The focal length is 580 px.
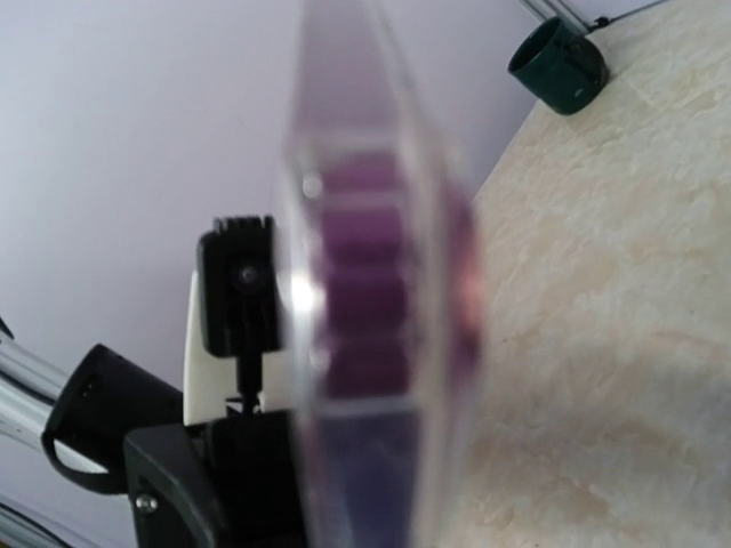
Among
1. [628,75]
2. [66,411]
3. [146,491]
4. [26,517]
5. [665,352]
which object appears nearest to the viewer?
[146,491]

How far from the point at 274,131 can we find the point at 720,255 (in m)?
0.542

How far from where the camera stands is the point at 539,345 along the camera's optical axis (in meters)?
0.449

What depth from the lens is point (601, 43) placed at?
0.689 meters

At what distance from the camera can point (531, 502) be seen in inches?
13.88

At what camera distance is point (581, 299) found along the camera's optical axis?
437 millimetres

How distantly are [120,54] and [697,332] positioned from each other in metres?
0.679

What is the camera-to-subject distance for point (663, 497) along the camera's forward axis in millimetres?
275

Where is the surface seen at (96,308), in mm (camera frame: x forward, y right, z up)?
(689, -329, -43)

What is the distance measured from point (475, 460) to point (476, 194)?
41.2cm

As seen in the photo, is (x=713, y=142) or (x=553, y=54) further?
(x=553, y=54)

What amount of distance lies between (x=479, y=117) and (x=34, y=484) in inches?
30.76

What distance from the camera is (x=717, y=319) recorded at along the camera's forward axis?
12.25 inches

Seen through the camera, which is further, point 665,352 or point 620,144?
point 620,144

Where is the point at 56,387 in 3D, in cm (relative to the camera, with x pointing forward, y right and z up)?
(35.2, -19.9, -7.4)

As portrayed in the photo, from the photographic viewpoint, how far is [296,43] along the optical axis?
2.361ft

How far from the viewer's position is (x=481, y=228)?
0.676 m
